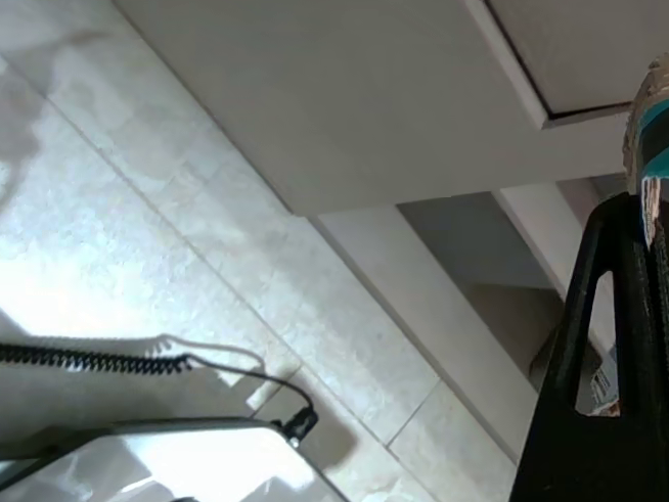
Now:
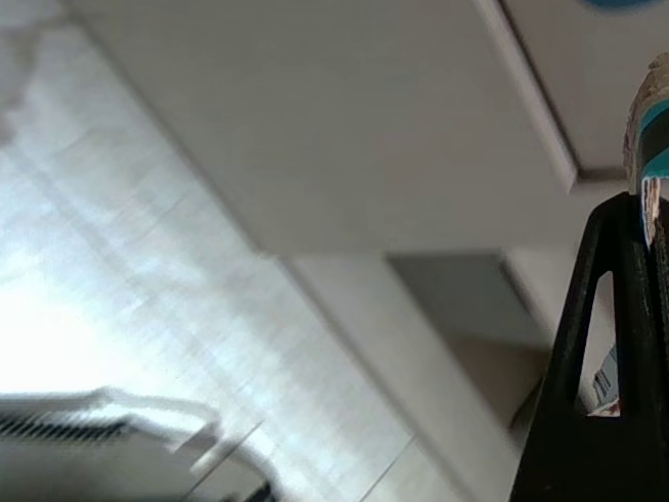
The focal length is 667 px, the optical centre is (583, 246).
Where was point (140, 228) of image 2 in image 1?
[187, 194]
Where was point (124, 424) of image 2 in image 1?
[183, 368]
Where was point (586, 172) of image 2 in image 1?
[556, 113]
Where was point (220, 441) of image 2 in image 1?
[265, 383]
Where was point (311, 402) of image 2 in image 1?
[345, 347]
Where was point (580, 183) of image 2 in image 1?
[550, 121]
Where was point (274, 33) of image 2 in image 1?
[288, 10]
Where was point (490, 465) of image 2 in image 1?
[510, 405]
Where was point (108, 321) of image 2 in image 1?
[165, 276]
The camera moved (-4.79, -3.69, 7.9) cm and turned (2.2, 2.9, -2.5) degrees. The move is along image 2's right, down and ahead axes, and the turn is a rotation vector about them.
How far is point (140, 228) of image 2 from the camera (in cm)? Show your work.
Same point in image 1: (187, 194)
Lens distortion: small
Corrected for the turn = (187, 194) rotated by (-2.2, -2.9, 2.5) degrees = (143, 200)
Disparity in y = 200 − 228 = -28 px
Pixels from centre = 200 − 246 = -46 px
Depth = (focal length × move down − pixels from centre × move ahead) / disparity = (667 × (-3.69) − (-46) × 7.9) / (-28) = (-2461.23 − (-363.4)) / (-28) = -2097.83 / (-28) = 74.9 cm
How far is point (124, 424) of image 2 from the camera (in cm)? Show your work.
Same point in image 1: (183, 368)
Lens distortion: too large to triangulate
Estimated depth ≈ 71.9 cm
